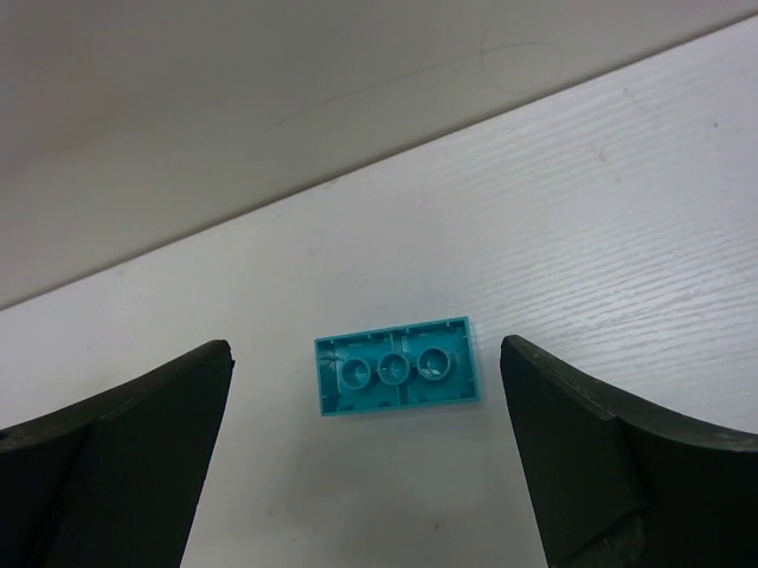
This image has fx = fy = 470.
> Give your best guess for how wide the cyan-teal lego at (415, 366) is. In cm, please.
3.3 centimetres
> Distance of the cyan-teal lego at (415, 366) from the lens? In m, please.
0.195 metres
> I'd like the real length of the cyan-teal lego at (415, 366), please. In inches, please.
2.6 inches
